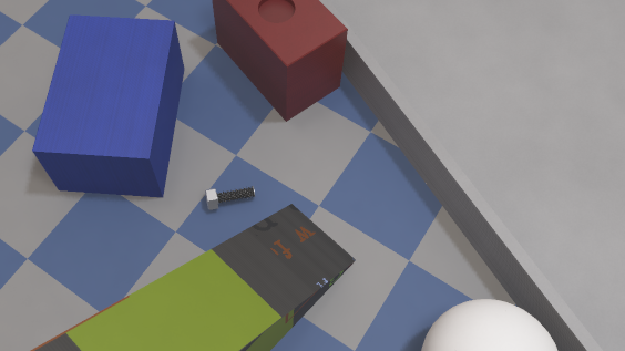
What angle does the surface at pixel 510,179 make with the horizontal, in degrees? 0
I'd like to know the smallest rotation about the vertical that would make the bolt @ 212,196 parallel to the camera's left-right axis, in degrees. 13
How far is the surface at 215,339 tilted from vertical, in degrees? 54
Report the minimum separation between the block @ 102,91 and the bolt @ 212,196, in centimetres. 2
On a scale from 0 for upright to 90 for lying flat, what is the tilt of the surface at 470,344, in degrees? 60
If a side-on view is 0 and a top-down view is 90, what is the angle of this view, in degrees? 64
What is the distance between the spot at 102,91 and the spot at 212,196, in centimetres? 7
